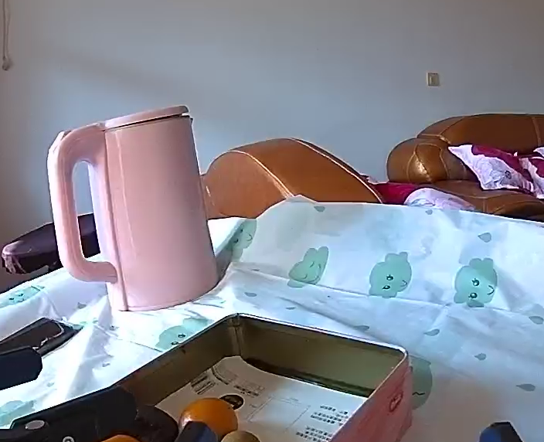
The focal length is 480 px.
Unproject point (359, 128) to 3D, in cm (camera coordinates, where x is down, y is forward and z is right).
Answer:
(-56.9, 281.8, 51.5)

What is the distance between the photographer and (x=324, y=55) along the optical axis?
268.3 cm

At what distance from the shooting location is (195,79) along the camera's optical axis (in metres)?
2.48

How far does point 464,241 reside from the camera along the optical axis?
18.23 inches

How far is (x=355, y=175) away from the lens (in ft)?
4.89

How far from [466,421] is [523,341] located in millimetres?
121

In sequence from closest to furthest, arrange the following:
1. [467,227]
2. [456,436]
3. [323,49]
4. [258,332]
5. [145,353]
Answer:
[456,436], [258,332], [145,353], [467,227], [323,49]

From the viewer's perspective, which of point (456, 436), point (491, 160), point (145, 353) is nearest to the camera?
point (456, 436)

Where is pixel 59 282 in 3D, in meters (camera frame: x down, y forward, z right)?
(0.067, 0.564, -0.275)

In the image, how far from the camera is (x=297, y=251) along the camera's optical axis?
0.56 meters

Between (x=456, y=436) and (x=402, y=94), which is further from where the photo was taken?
(x=402, y=94)

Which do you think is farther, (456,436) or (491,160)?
(491,160)

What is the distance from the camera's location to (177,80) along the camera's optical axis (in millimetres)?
2451

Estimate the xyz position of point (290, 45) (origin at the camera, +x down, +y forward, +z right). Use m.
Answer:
(-1.015, 2.616, 0.080)

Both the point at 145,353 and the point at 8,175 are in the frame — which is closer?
the point at 145,353

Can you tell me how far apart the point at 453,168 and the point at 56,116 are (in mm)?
2166

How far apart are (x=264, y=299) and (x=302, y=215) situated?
14.7 cm

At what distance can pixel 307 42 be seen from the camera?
264.1 centimetres

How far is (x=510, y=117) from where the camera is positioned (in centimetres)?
293.1

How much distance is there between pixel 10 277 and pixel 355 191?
1.81 meters

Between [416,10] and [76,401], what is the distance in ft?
10.46

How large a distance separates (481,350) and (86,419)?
294 mm

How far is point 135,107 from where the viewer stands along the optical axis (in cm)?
240.0
